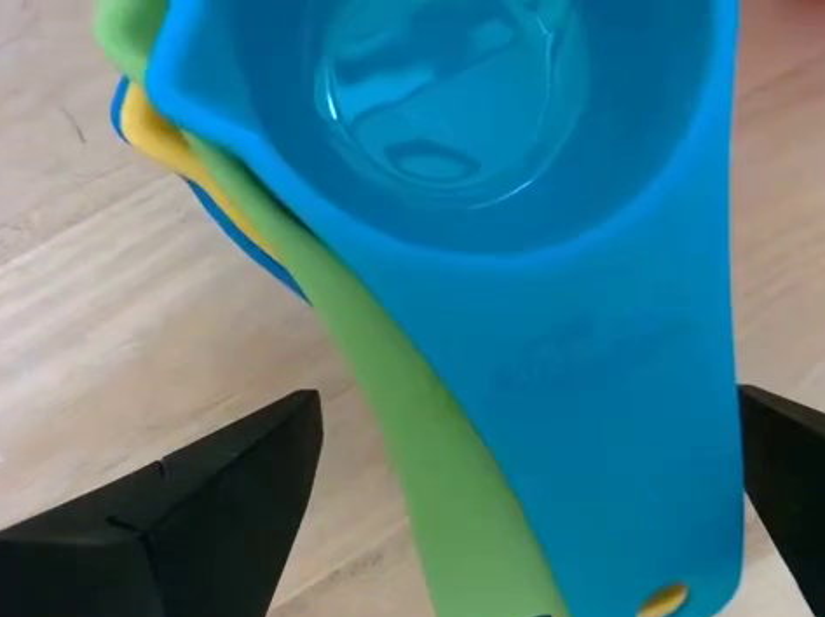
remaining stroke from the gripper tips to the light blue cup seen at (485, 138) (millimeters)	26
